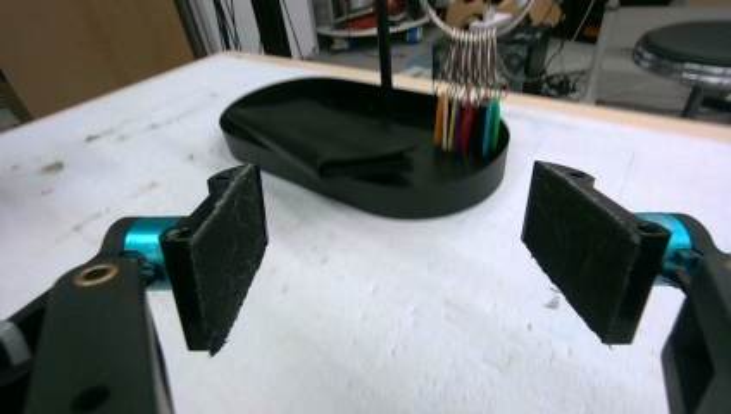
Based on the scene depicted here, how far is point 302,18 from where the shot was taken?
7.577 feet

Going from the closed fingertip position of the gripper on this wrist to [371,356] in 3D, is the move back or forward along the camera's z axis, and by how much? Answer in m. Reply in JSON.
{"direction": "forward", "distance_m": 0.082}

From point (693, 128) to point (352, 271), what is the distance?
1.096 ft

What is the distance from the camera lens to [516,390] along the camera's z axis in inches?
6.83

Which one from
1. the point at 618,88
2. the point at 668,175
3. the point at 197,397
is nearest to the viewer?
the point at 197,397

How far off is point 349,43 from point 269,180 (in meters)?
2.769

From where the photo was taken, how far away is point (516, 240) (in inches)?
9.75

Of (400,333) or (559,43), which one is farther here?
(559,43)

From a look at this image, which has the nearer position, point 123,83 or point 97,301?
point 97,301

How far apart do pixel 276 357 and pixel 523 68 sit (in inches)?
66.20

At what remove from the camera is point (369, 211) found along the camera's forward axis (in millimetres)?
281

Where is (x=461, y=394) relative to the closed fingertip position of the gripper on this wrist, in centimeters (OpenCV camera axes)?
(3.6, 8.2, 6.3)

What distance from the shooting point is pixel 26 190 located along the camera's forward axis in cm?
37.1

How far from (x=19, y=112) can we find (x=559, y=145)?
2.389 meters

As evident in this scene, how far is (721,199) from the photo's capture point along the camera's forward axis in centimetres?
25.8

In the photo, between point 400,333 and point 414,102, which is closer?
point 400,333

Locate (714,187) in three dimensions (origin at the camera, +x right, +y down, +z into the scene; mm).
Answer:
(252, -14, 268)

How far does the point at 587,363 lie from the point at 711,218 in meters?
0.153

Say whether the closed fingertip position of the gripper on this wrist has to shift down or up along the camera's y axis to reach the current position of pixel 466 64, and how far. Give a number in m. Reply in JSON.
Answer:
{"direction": "up", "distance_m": 0.120}

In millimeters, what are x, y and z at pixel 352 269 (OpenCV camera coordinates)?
(-8, 41, 243)

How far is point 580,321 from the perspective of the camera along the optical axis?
0.197 m

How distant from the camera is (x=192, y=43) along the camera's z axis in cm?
183.2

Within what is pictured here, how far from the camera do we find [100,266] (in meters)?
0.068

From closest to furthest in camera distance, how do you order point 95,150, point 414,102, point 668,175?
point 668,175 → point 414,102 → point 95,150

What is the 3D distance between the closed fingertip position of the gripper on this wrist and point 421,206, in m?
0.155

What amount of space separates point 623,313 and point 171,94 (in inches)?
24.16

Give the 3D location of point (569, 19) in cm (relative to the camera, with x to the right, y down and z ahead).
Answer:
(136.3, -124.4, 248.1)
